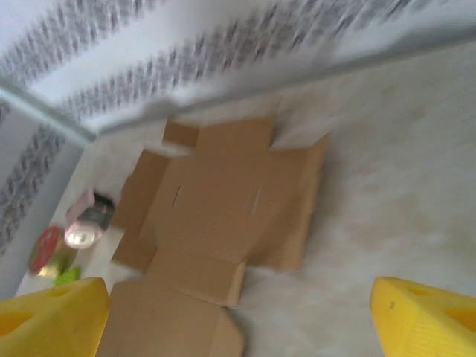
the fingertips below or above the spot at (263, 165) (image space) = below
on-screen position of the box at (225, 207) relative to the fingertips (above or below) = above
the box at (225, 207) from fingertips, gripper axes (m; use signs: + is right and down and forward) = -0.016, 0.128, 0.266
